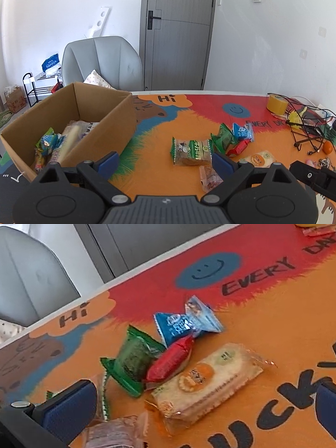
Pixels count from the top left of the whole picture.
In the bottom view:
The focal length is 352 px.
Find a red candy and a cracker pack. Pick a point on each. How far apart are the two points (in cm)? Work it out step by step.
Red candy: at (171, 359), depth: about 29.9 cm
Cracker pack: at (207, 384), depth: about 25.3 cm
Gap across the image: about 3.3 cm
Depth gap = 29.9 - 25.3 = 4.6 cm
Total distance = sqrt(gap across the image^2 + depth gap^2) = sqrt(3.3^2 + 4.6^2) = 5.7 cm
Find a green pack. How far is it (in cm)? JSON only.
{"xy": [133, 360], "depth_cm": 30.8}
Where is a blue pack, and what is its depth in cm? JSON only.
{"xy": [182, 321], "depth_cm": 32.9}
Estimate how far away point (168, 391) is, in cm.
26.2
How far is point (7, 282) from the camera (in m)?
0.884
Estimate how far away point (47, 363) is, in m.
0.415
